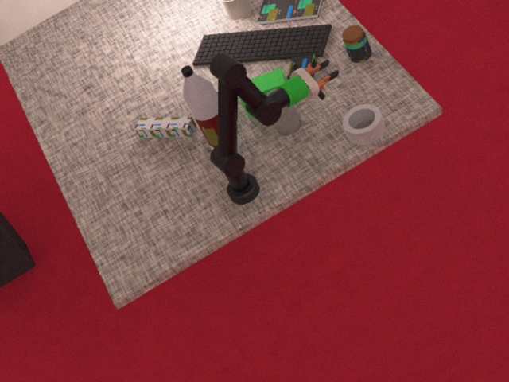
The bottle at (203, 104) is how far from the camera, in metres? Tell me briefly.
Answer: The depth is 3.10 metres.
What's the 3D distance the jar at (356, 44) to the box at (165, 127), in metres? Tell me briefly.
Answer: It's about 0.61 metres.
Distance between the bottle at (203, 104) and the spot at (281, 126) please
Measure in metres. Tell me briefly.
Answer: Just about 0.24 metres.
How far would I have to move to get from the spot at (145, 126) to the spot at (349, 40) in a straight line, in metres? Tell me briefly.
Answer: ~0.66 metres
